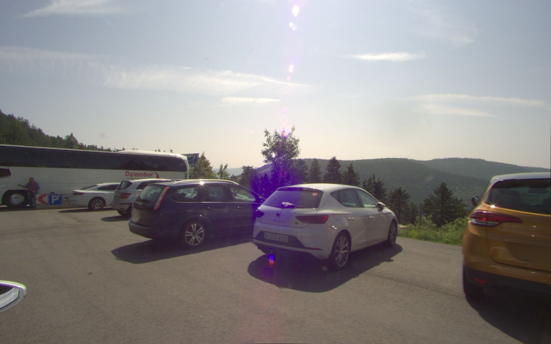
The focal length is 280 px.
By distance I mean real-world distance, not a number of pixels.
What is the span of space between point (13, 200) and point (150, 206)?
14.9 metres

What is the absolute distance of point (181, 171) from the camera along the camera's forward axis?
71.5ft

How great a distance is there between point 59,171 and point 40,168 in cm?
92

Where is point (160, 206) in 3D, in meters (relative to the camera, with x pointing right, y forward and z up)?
(-2.40, 5.86, -0.58)

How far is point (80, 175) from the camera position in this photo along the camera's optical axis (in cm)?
1743

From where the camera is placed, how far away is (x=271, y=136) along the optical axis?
54.2 ft

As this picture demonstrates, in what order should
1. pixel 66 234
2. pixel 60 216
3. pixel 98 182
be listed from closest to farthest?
pixel 66 234
pixel 60 216
pixel 98 182

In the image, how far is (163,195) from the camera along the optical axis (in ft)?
20.1

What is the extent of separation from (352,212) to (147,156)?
724 inches

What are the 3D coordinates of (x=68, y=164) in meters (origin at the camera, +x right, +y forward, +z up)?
(-12.49, 16.93, 0.71)

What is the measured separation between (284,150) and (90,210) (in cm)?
1038

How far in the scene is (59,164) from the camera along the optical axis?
16.6m

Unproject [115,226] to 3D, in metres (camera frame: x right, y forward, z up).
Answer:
(-5.20, 9.15, -1.55)

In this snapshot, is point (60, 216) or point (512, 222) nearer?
point (512, 222)

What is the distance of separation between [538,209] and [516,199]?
22cm

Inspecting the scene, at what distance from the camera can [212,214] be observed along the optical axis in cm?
668

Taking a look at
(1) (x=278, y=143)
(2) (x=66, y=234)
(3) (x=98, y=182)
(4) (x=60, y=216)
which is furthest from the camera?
(3) (x=98, y=182)

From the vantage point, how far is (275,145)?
16.2m

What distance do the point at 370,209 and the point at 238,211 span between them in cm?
321

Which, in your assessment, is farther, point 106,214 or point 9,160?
point 9,160

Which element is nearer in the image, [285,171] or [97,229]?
[97,229]

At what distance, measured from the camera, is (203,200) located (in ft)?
21.5

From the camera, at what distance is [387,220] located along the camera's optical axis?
644 centimetres
